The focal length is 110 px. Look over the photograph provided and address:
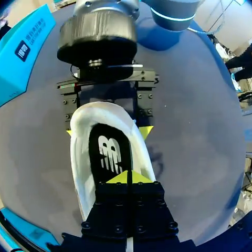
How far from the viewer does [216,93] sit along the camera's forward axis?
0.213 meters

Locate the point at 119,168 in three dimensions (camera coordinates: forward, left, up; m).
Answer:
(0.149, 0.009, -0.059)

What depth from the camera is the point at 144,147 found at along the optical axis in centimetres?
10.4

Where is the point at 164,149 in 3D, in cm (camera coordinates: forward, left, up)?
(19.1, -7.0, -4.2)

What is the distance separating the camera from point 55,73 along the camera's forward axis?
0.679 feet

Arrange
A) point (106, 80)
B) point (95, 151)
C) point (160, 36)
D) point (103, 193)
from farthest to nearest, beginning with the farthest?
1. point (160, 36)
2. point (95, 151)
3. point (106, 80)
4. point (103, 193)

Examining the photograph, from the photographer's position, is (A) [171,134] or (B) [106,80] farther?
(A) [171,134]

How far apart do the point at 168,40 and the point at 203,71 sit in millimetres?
131

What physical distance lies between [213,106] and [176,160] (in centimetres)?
16.4

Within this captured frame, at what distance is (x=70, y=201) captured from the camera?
0.558ft

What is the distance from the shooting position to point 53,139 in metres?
0.187

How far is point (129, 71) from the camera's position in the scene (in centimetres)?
11.7

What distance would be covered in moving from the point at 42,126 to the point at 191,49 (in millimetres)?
442

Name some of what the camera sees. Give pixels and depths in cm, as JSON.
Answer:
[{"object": "black insole", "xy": [109, 152], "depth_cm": 15.1}]

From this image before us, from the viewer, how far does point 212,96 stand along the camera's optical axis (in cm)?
21.0

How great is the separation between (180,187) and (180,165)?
0.157 ft

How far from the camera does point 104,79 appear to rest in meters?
0.123

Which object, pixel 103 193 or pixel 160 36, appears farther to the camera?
pixel 160 36
